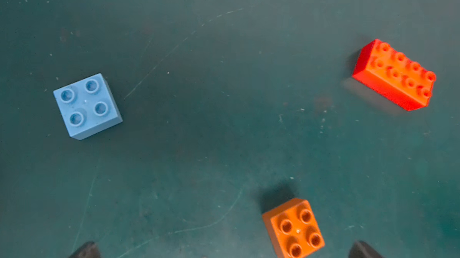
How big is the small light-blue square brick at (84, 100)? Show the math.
True size ≈ 3.6 cm
Edge pixels: (77, 81), (97, 132)
Size in the image = √((97 − 77)² + (132 − 81)²) = 55 px
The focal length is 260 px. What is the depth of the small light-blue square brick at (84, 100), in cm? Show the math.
Depth = focal length × true size / size in the image = 260 × 3.6 / 55 = 17.0 cm
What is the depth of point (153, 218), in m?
0.183
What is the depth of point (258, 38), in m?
0.228
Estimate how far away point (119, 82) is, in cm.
19.8
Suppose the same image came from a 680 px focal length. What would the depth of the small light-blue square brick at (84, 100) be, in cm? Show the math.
Depth = focal length × true size / size in the image = 680 × 3.6 / 55 = 44.5 cm
